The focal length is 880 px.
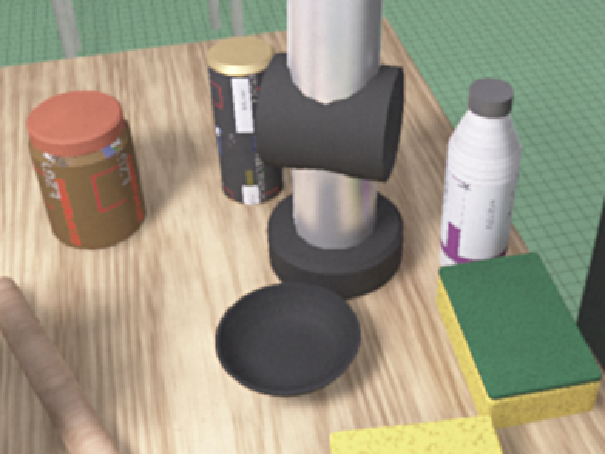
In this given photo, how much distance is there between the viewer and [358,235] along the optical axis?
634mm

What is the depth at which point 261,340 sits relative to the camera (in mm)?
616

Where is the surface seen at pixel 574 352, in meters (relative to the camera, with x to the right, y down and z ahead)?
(0.173, 0.080, 0.553)

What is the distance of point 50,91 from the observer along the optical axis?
34.21 inches

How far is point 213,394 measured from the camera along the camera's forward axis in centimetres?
58.9

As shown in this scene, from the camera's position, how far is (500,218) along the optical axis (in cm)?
61.5

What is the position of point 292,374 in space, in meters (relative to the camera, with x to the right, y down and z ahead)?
(-0.006, 0.098, 0.593)

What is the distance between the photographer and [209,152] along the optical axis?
0.79m

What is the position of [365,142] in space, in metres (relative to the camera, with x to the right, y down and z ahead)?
(0.040, -0.054, 0.554)

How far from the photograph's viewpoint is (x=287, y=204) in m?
0.68

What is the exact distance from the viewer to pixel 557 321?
1.879 ft

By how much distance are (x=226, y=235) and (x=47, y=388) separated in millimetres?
191

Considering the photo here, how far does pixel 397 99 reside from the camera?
1.902 feet
